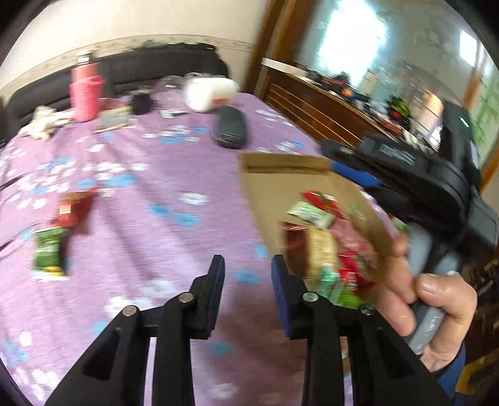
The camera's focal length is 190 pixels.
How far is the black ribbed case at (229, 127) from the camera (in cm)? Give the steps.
Physical size ≈ 6.4 cm
Opposite edges: (214, 124), (248, 131)
Size in pixels = √((248 - 214)² + (131 - 124)²) = 35 px
Distance = focal length · physical size / size in pixels = 190 · 6.4 / 35 = 34.7 cm
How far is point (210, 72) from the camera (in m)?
1.161
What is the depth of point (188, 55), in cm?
101.0
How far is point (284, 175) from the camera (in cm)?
32.3
